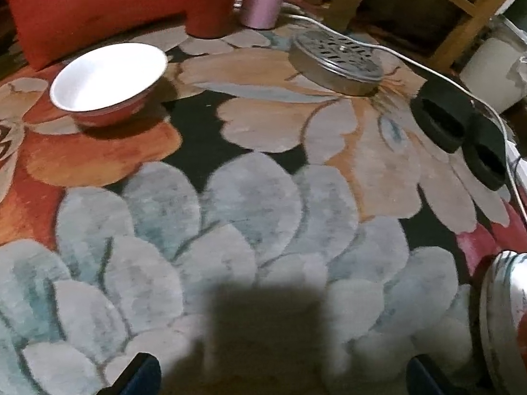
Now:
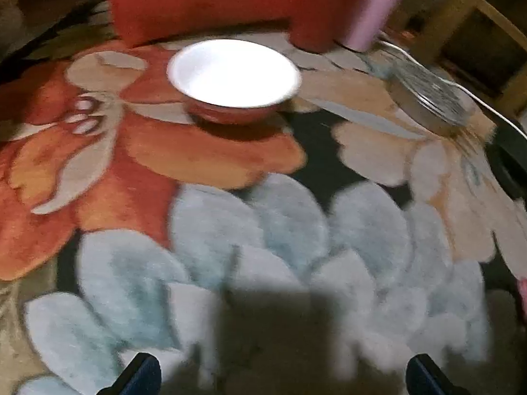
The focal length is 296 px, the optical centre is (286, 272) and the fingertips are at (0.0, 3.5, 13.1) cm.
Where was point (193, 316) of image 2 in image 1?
[74, 308]
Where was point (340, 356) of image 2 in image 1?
[217, 335]
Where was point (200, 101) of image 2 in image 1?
[72, 111]
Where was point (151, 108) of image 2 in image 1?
[47, 125]
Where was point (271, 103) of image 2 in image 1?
[134, 96]
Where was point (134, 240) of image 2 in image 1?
[29, 248]
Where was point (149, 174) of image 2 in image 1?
[42, 186]
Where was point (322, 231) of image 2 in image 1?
[194, 210]
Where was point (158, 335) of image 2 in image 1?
[49, 329]
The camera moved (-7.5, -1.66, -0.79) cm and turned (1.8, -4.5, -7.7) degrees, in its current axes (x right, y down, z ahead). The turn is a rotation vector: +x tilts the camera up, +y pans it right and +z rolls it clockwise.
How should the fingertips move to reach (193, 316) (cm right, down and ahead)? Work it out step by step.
In image 1: (74, 308)
Lens distortion: too large to triangulate
Depth by eye ≈ 18.3 cm
Right of the camera ≈ -6.0 cm
Down from the camera ≈ 2.8 cm
From the fingertips = (right, down, depth) - fingertips = (-6.0, 2.8, 18.3) - (0.0, 3.5, 13.1) = (-6.0, -0.7, 5.2) cm
Between the fingers? no
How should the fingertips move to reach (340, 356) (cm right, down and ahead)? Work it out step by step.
In image 1: (217, 335)
Lens distortion: small
Without the rotation = (217, 335) rotated by (-1.8, 4.5, 7.7) degrees = (232, 335)
Disparity in x = 232 - 340 = -108 px
Pixels from centre = 232 - 286 = -54 px
Depth = (focal length · move right - pixels from centre · move ahead) / disparity = (296 · (-7.5) - (-54) · (-0.79)) / (-108) = (-2220 - 42.66) / (-108) = -2262.66 / (-108) = 21.0 cm
Right of the camera ≈ 3.9 cm
Down from the camera ≈ 6.1 cm
From the fingertips = (right, down, depth) - fingertips = (3.9, 6.1, 21.0) - (0.0, 3.5, 13.1) = (3.9, 2.6, 7.9) cm
Between the fingers? no
